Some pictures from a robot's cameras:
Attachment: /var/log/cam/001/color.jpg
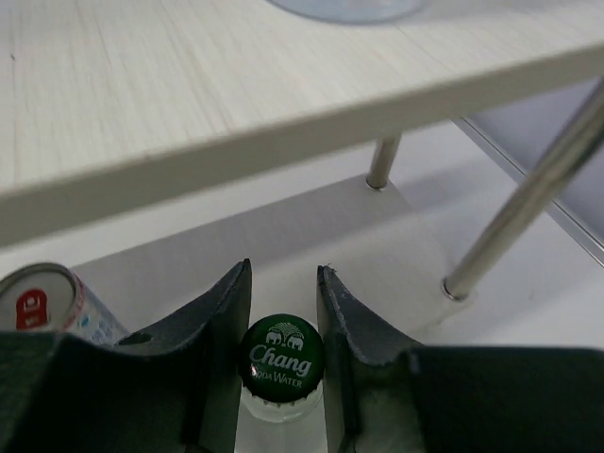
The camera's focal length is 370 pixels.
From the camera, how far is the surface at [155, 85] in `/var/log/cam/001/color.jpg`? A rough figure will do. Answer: 90 millimeters
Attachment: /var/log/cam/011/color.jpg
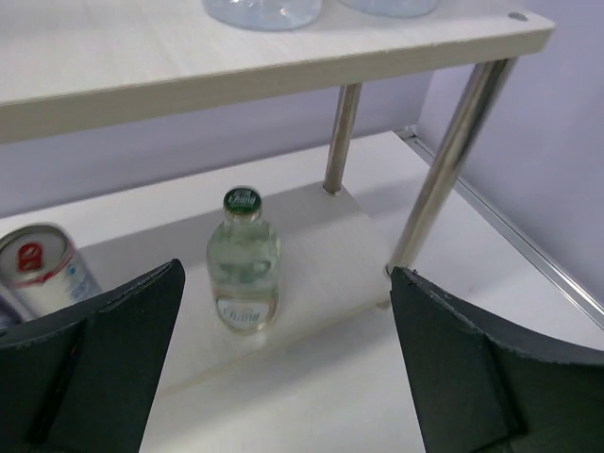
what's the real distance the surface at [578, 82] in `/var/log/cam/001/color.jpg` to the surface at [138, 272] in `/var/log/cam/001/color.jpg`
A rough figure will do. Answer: 369 millimeters
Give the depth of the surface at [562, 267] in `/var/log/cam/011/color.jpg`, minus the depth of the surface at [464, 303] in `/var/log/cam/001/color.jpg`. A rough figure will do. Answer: 221 millimeters
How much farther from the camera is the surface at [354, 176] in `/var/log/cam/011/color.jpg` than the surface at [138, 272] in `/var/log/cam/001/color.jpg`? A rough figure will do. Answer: 282 millimeters
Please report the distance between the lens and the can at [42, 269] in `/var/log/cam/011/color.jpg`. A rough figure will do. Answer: 255 millimeters
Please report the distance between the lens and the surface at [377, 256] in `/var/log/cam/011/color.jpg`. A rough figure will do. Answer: 455 millimeters
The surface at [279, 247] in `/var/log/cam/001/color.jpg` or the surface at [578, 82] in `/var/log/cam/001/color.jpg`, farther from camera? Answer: The surface at [279, 247] in `/var/log/cam/001/color.jpg`
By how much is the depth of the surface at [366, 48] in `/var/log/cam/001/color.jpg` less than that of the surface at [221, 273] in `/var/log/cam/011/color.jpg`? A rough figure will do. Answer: 193 millimeters
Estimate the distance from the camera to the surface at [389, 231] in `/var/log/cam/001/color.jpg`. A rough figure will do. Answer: 417 millimeters
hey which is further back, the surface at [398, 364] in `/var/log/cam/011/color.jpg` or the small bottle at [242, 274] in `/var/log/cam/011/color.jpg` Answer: The surface at [398, 364] in `/var/log/cam/011/color.jpg`
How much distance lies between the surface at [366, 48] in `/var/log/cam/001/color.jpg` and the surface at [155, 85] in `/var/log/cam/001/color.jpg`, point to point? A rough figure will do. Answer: 59 millimeters
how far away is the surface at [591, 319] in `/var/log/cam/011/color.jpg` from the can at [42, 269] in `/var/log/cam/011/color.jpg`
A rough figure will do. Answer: 635 millimeters
